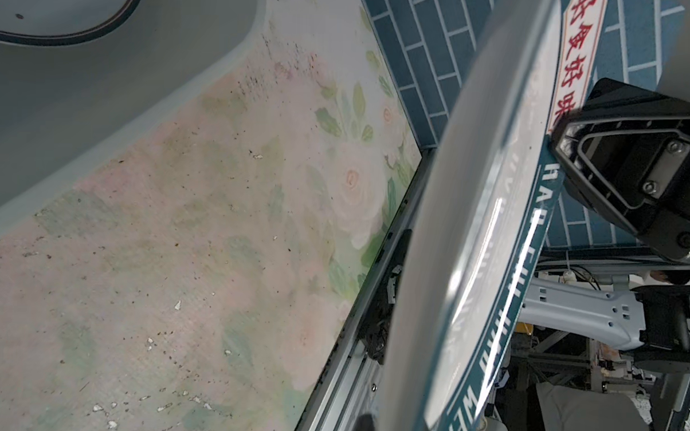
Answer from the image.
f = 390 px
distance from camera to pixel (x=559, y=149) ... 16.8 centimetres.
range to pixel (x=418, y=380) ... 6.8 centimetres.
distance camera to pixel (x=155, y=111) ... 22.7 centimetres.
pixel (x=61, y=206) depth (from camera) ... 26.8 centimetres.
